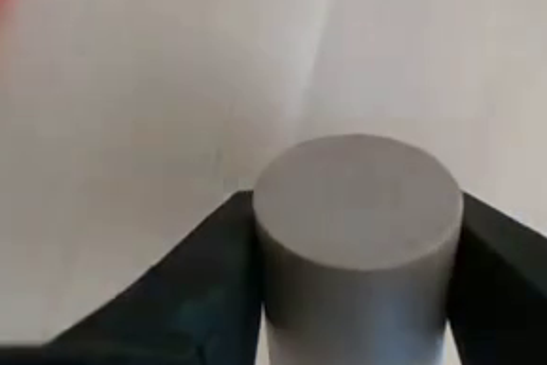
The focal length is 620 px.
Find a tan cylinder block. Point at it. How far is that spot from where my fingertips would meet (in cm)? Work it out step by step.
Where the fingertips would meet: pixel (341, 225), depth: about 10.9 cm
Tan cylinder block: pixel (356, 277), depth: about 7.7 cm
Forward = object depth - fingertip depth = 7.7 - 10.9 = -3.2 cm
Right of the fingertips: about -0.1 cm
Down from the fingertips: about 0.1 cm
Distance = sqrt(forward^2 + right^2 + down^2) = sqrt((-3.2)^2 + (-0.1)^2 + 0.1^2) = 3.2 cm
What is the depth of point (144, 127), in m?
0.151
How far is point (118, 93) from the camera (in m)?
0.150
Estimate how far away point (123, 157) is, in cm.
15.0
